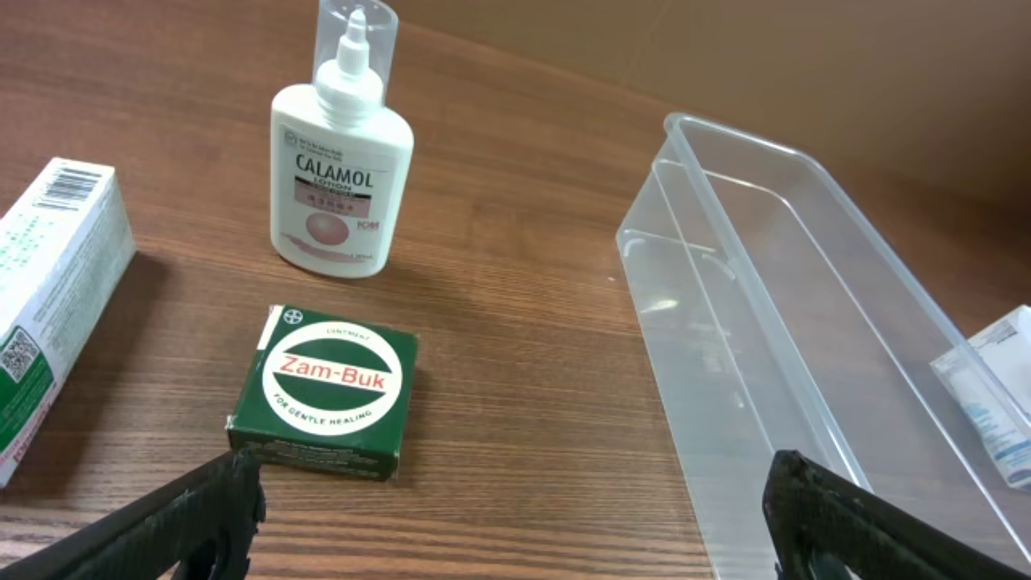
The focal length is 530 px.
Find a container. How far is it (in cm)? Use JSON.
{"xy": [803, 393], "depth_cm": 19.9}
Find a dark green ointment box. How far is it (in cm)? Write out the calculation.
Location: (316, 419)
Endpoints: (249, 376), (406, 413)
Size in the image = √((406 − 249)² + (413 − 376)²) = 161 px
Physical size ≈ 6.4 cm
Distance = focal length × physical size / size in the image = 530 × 6.4 / 161 = 21.1 cm
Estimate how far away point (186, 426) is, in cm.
21.1
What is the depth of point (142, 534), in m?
0.066
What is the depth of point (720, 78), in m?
0.626
